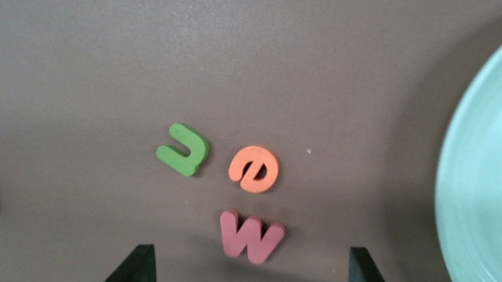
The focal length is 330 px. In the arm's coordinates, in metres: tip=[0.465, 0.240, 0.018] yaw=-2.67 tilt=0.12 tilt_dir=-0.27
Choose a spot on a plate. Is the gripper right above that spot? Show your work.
Plate: at (493, 168)
Going straight down, the gripper lands at: (260, 241)
Gap right in the picture ≈ 0.122 m
Gap up in the picture ≈ 0.040 m
Picture right, in the arm's axes = (cos(yaw), sin(yaw)) = (cos(-2.67), sin(-2.67)) = (-0.891, -0.454)
Picture up, in the arm's axes = (-sin(yaw), cos(yaw)) = (0.454, -0.891)
Move = gap right × picture right + gap up × picture up = 0.122 × (-0.891, -0.454) + 0.040 × (0.454, -0.891) = (-0.091, -0.091) m
New position = tip + move = (0.465, 0.240) + (-0.091, -0.091) = (0.374, 0.149) m
Distance to move = √((-0.091)² + (-0.091)²) = 0.129 m
Lined up (within 0.02 m)? 0.129 ≥ 0.02, so no
